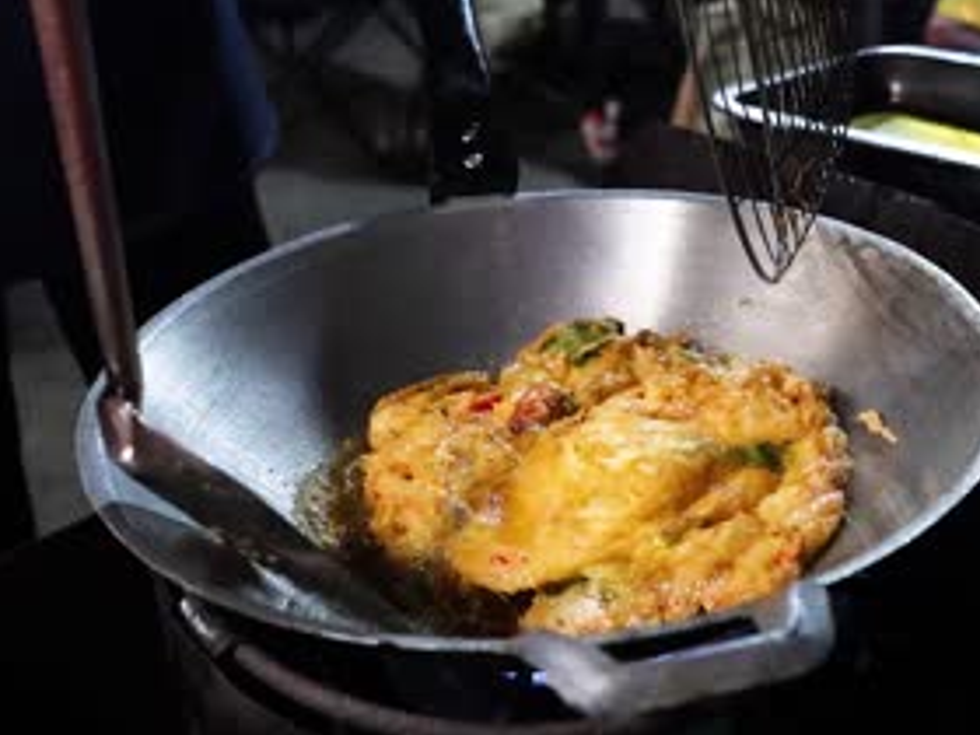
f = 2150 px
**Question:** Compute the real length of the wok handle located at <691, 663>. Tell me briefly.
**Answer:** It's 101 millimetres long.

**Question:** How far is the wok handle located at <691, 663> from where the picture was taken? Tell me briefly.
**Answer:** Roughly 741 millimetres from the viewpoint.

